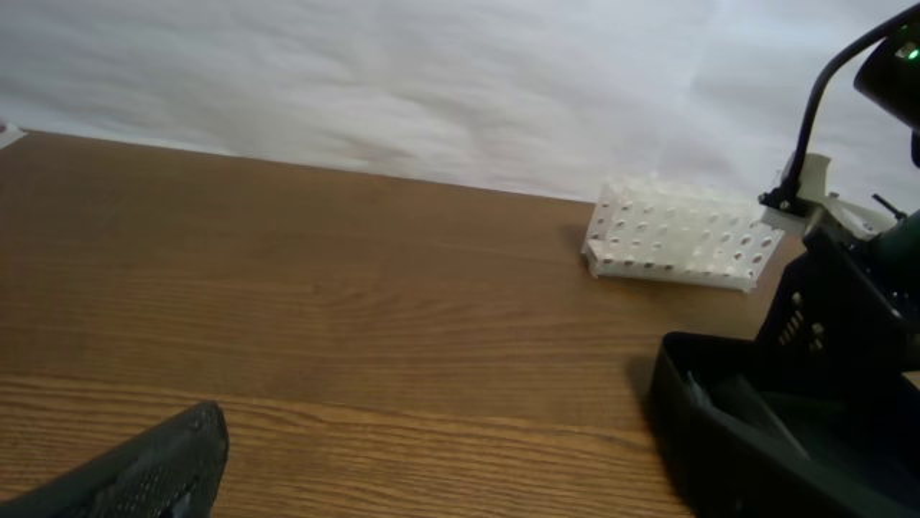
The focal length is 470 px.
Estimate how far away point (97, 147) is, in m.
0.591
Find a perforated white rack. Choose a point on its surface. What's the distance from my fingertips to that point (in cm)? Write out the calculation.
Where the fingertips would meet: at (451, 432), depth ≈ 9.6 cm
Perforated white rack: at (676, 232), depth ≈ 46.3 cm
Ahead = object depth - fingertip depth = 46.3 - 9.6 = 36.7 cm
Right of the fingertips ≈ 22.5 cm
Down from the fingertips ≈ -6.4 cm
Total distance = √(ahead² + right² + down²) = √(36.7² + 22.5² + (-6.4)²) = 43.5 cm
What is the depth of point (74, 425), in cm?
26.9
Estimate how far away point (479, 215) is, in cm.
56.9
